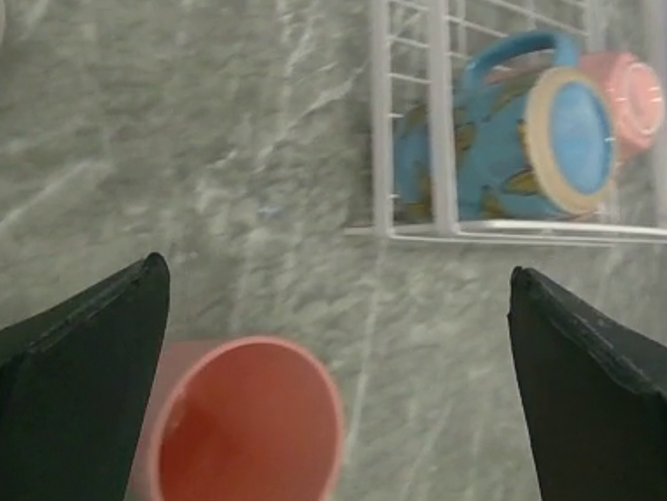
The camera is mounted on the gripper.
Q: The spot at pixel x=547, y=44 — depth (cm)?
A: 41.4 cm
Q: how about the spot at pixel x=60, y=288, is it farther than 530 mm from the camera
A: No
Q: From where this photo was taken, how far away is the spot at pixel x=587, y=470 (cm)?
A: 9.9 cm
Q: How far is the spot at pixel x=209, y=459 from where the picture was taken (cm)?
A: 34.9 cm
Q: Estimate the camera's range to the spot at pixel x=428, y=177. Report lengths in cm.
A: 40.4 cm
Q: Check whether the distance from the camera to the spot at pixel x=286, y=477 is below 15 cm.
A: No
